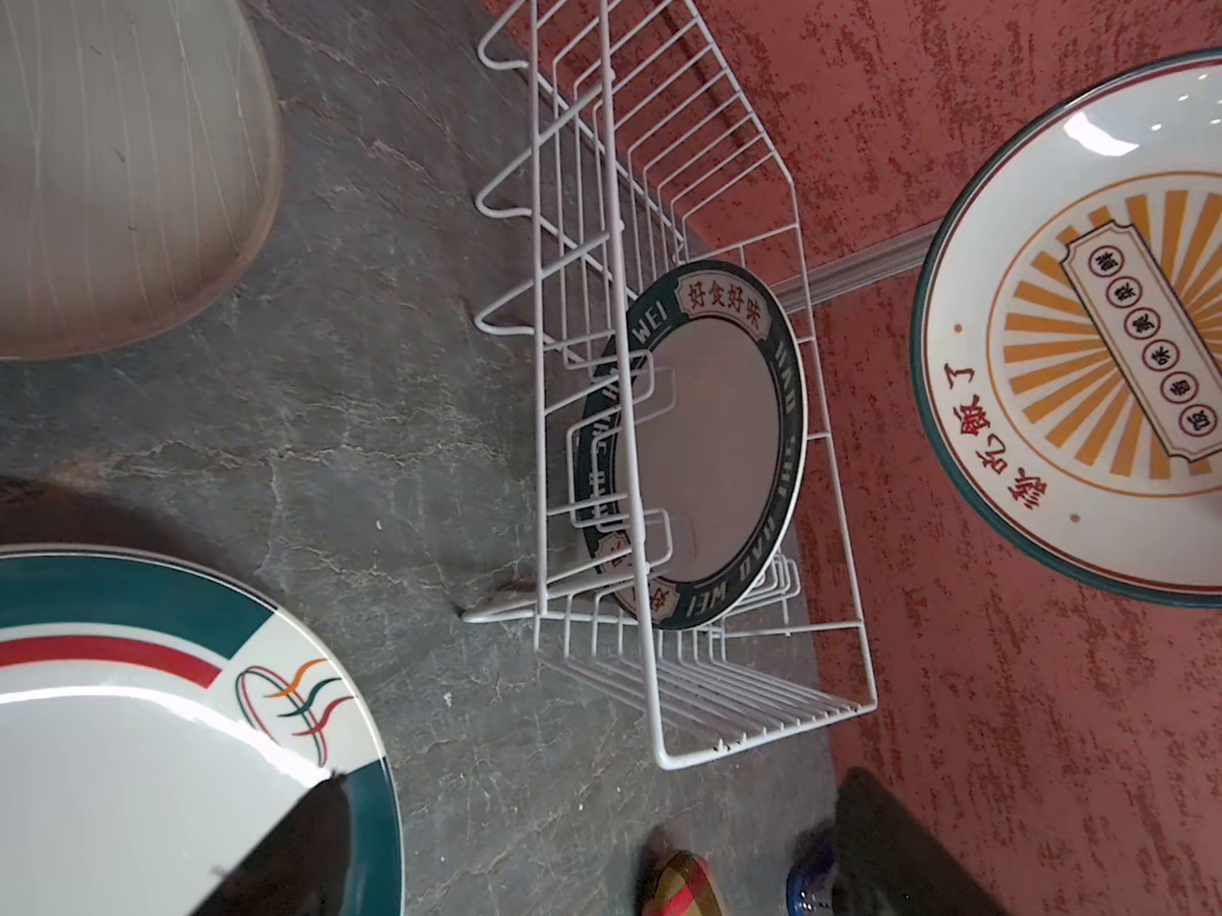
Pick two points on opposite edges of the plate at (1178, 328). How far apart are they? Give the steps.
Physical span ≈ 19.8 cm
Edge pixels: (1204, 52), (1204, 604)
Span in pixels = 604 − 52 = 552 px
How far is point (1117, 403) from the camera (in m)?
0.27
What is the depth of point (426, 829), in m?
0.26
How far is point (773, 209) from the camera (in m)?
0.73
